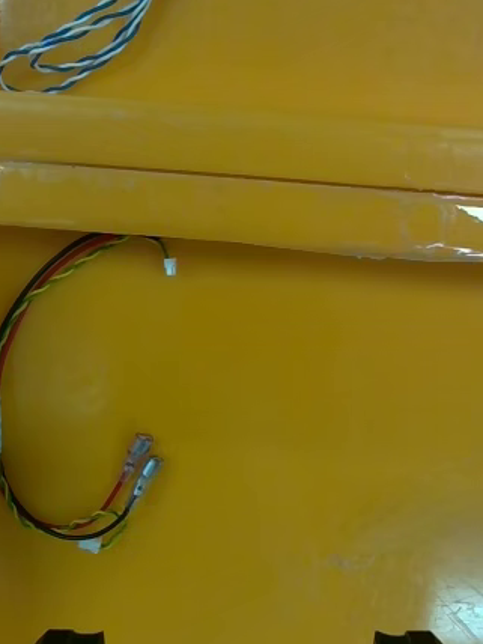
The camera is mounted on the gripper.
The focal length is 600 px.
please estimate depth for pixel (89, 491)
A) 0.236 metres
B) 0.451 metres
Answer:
A
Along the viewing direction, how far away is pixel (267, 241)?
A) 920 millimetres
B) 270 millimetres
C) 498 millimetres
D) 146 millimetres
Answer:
D
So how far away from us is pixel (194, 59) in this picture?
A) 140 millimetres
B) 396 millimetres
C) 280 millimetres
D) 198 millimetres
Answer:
D
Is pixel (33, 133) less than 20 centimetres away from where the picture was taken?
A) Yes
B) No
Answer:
A
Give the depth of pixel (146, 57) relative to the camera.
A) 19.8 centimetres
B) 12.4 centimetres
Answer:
A
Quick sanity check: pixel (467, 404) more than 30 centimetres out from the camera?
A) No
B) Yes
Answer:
A
